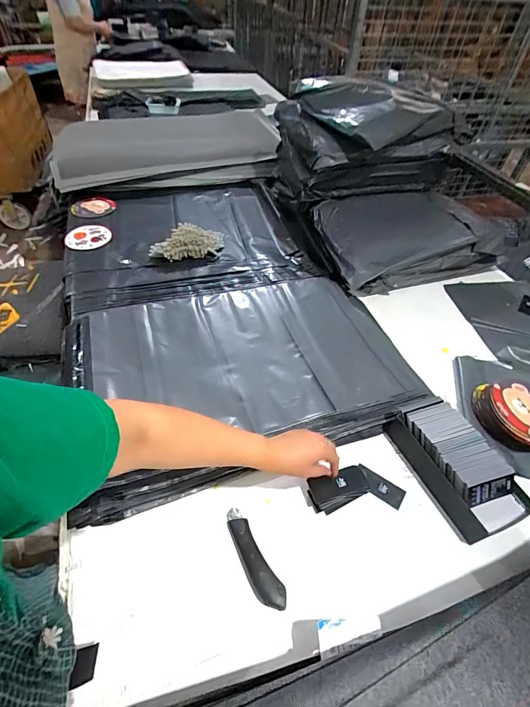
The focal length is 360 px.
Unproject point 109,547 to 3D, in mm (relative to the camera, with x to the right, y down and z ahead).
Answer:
(-230, 287, 532)

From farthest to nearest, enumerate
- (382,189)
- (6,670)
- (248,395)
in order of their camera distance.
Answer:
(382,189), (248,395), (6,670)

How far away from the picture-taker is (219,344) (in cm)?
78.6

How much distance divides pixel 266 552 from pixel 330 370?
0.36 metres

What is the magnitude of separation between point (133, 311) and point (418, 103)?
96.9 centimetres

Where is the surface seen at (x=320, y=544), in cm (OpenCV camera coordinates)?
(8.5, 29.4, 55.2)

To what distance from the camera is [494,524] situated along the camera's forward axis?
0.54m

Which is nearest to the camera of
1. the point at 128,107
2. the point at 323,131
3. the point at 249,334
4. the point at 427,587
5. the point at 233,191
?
the point at 427,587

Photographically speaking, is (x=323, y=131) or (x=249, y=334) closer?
(x=249, y=334)

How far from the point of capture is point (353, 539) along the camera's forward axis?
0.56m

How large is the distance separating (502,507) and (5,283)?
146.5cm

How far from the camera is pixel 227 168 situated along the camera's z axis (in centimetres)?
132.1

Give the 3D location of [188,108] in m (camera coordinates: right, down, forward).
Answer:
(-0.438, -1.395, 2.042)

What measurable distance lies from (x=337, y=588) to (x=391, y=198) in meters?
1.04

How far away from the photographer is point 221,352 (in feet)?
2.49

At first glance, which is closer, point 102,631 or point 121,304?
point 102,631

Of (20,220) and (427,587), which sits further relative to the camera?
(20,220)

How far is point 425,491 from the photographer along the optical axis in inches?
24.04

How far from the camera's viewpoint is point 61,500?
10.72 inches

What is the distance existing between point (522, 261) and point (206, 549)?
2185 mm

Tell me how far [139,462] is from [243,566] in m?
0.26

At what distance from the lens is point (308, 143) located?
3.529ft

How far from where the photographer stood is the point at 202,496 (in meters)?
0.58
